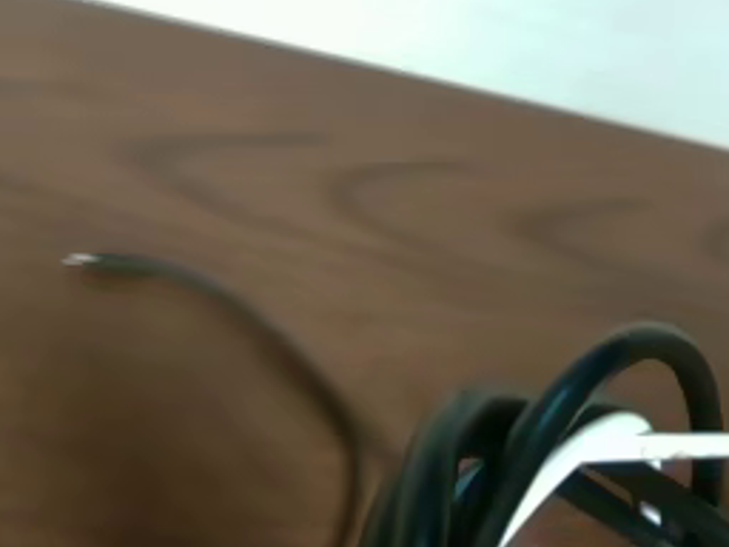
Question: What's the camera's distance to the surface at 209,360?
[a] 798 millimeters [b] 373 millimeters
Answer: b

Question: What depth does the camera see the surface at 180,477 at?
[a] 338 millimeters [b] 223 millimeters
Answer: a

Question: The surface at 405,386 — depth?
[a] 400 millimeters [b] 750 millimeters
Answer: a

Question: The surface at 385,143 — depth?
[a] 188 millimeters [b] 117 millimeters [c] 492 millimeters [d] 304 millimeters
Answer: c

